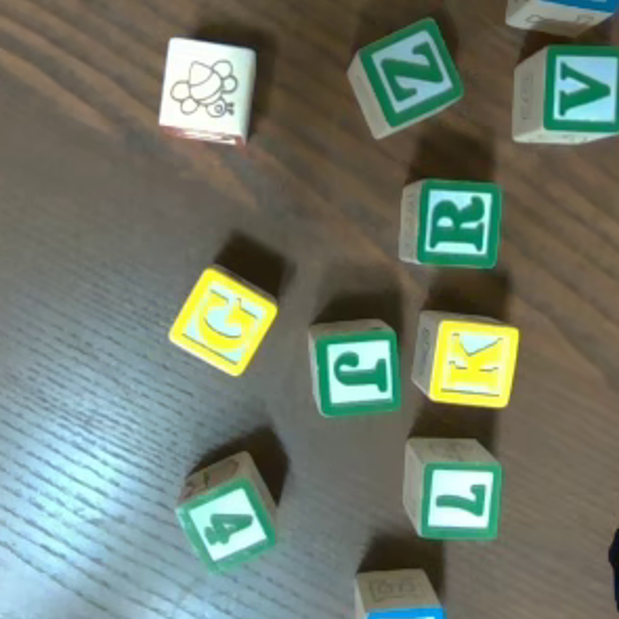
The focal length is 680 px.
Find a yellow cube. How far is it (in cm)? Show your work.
Position in the image: (225, 319)
Edges: (186, 299), (259, 341)
Span in pixels = sqrt((259 - 186)^2 + (341 - 299)^2) = 84 px
Real span: about 3.0 cm
Depth = focal length * real span / span in pixels = 680 * 3.0 / 84 = 24.3 cm
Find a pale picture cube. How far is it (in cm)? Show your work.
Position in the image: (206, 70)
Edges: (200, 140), (214, 44)
Span in pixels = sqrt((214 - 200)^2 + (140 - 44)^2) = 97 px
Real span: about 3.3 cm
Depth = focal length * real span / span in pixels = 680 * 3.3 / 97 = 23.1 cm
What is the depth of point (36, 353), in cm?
27.4
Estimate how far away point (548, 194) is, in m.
0.273
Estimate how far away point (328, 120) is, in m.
0.268
